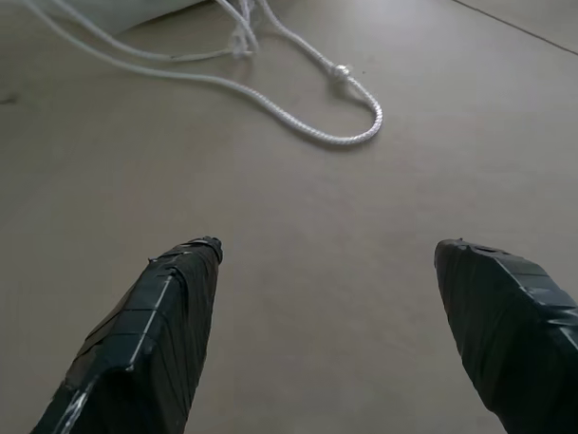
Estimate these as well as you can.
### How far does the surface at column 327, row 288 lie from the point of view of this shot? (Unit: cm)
The camera is 12.2cm from the surface at column 327, row 288.

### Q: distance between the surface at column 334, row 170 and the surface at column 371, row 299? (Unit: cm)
About 6.1cm apart.

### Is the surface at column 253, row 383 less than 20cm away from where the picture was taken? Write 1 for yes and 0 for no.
1

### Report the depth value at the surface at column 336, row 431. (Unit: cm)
Approximately 9.8cm.

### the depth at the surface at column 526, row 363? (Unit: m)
Maybe 0.064m.

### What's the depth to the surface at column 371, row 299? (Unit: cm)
Approximately 12.0cm.

